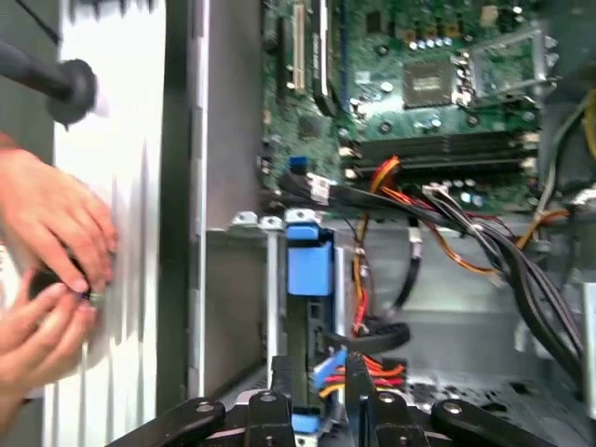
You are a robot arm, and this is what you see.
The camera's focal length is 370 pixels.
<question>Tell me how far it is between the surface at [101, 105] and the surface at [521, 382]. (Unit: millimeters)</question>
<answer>532mm</answer>
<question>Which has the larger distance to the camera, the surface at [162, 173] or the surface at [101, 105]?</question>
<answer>The surface at [101, 105]</answer>
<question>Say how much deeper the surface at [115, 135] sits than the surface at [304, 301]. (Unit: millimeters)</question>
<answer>231mm</answer>
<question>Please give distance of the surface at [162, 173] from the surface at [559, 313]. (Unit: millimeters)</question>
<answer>244mm</answer>
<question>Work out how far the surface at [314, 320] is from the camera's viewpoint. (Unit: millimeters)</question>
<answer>209mm</answer>
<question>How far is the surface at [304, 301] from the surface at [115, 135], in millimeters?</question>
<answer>354mm</answer>
